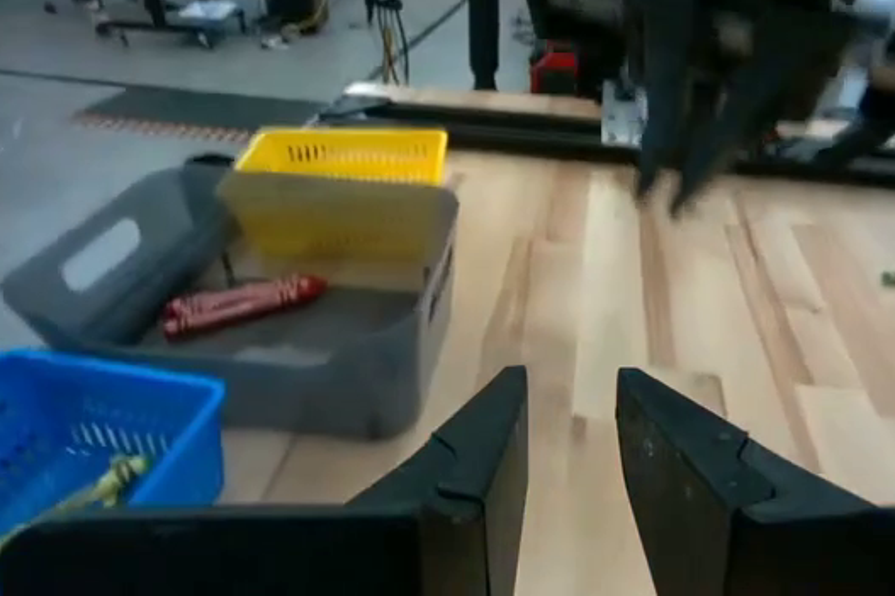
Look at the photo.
Distance from the claw tips to the grey bin at <343, 393> is estimated at 18.0 centimeters.
In the end effector's own frame, reaching the blue bin at <72, 410> takes a move of 22.5 centimeters to the left, 8.4 centimeters down and 12.7 centimeters forward.
